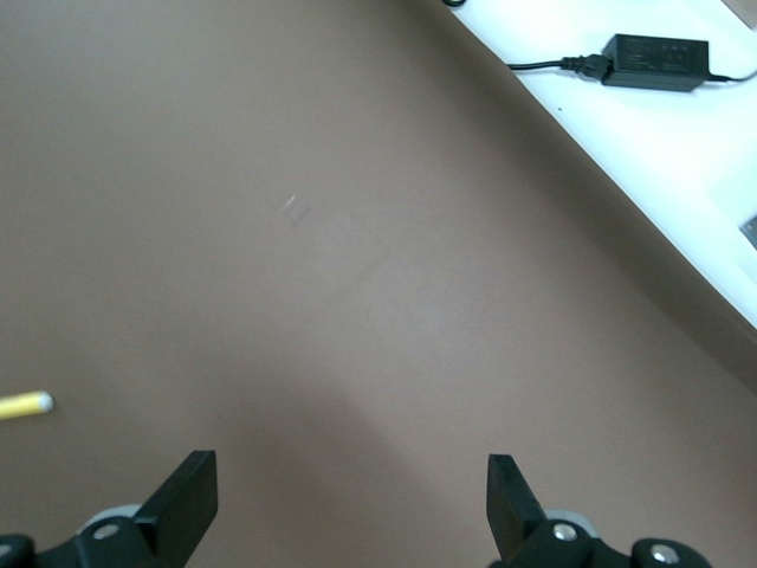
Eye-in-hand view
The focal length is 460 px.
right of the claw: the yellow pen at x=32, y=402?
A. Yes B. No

B

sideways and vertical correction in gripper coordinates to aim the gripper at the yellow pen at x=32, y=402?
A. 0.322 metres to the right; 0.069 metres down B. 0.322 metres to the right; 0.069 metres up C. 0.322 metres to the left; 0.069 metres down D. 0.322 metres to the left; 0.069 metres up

C

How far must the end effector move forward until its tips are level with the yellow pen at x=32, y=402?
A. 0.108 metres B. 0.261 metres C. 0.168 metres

B

